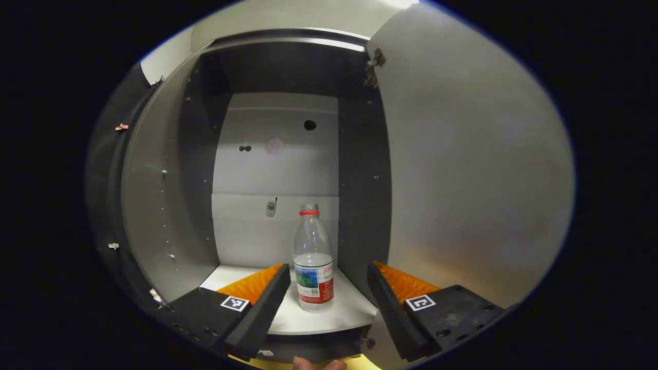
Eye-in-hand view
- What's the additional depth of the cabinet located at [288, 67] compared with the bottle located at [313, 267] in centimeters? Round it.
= 8
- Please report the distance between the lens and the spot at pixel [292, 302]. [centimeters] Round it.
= 25
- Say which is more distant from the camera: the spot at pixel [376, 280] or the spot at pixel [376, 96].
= spot at pixel [376, 96]
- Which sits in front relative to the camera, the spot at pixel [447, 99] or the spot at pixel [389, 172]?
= spot at pixel [447, 99]
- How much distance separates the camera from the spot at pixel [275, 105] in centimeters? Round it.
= 45
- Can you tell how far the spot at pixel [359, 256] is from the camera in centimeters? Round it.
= 30
